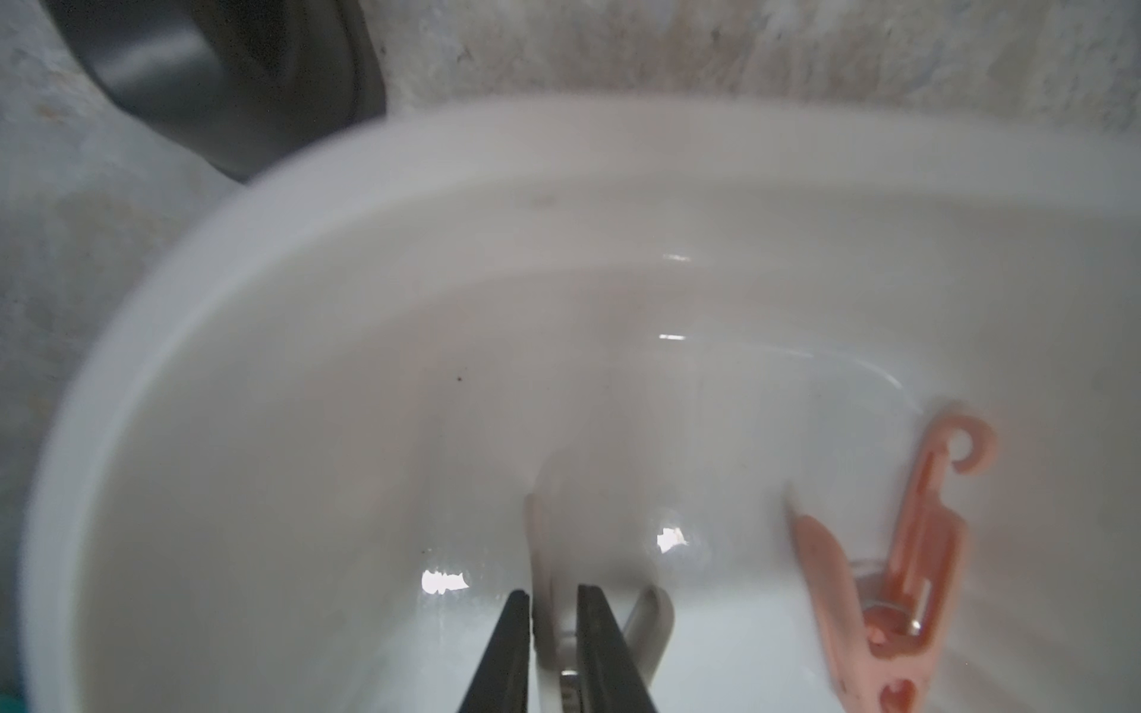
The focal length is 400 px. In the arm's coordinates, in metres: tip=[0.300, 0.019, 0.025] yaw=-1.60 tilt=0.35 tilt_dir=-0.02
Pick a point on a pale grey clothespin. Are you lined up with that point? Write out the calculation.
Pale grey clothespin: pixel (538, 542)
Going straight down, the gripper lands at: (555, 582)
Gap right in the image ≈ -0.004 m
Gap up in the image ≈ 0.010 m
Image right, in the arm's axes = (cos(yaw), sin(yaw)) = (cos(-1.60), sin(-1.60)) = (-0.029, -1.000)
Image up, in the arm's axes = (-sin(yaw), cos(yaw)) = (1.000, -0.029)
Move = gap right · image right + gap up · image up = -0.004 · (-0.029, -1.000) + 0.010 · (1.000, -0.029) = (0.010, 0.004) m
New position = tip + move = (0.300, 0.019) + (0.010, 0.004) = (0.310, 0.023) m
Distance to move = √(0.010² + 0.004²) = 0.011 m
Lined up (within 0.02 m)? 0.011 < 0.02, so yes
